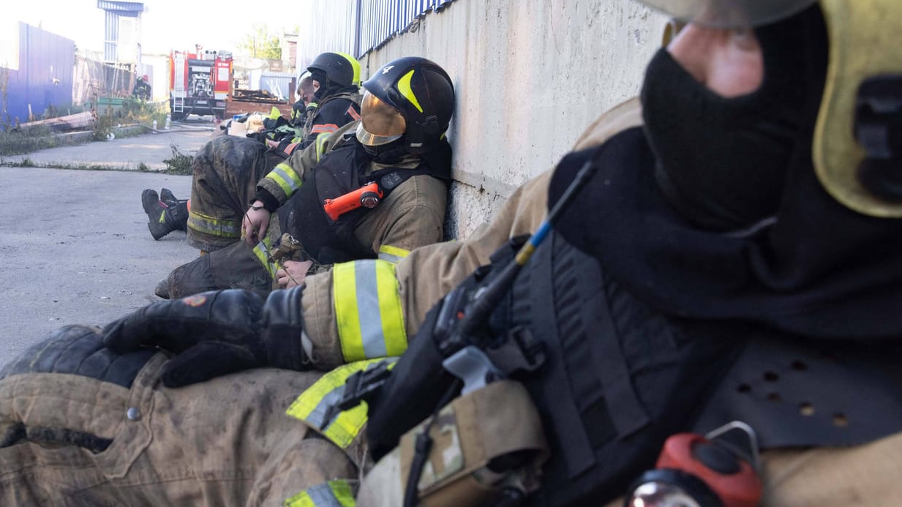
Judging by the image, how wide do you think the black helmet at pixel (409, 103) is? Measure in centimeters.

23.6

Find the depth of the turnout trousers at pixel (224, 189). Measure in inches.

131.7

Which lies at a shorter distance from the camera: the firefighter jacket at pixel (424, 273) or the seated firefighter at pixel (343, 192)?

firefighter jacket

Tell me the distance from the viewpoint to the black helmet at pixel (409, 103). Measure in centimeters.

248.2

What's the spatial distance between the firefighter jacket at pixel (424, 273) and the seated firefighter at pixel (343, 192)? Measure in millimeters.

1271

